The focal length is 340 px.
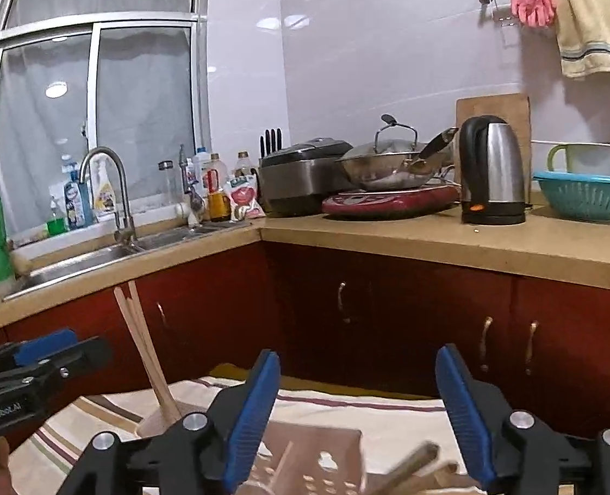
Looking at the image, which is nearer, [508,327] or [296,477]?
[296,477]

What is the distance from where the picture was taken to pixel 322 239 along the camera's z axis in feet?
2.526

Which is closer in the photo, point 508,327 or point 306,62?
point 508,327

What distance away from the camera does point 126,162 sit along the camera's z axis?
4.520ft

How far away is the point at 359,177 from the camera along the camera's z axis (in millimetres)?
905

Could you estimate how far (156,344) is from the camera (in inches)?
31.46

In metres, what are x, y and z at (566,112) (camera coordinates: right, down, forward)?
(0.737, -0.423, 0.693)

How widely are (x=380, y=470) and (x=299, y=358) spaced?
2.293 ft

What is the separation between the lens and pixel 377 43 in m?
1.166

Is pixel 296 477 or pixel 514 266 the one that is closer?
pixel 296 477

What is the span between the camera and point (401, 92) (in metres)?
1.142

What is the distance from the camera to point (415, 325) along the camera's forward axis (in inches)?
24.26

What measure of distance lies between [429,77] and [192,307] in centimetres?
108.6

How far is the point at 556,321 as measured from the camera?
1.281 ft

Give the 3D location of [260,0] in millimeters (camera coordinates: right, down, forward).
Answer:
(-311, -1378, 1483)

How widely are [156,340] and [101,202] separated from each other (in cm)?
75.0

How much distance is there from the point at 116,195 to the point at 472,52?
1.454m

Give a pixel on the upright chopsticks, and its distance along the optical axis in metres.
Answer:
(143, 346), 0.256 metres
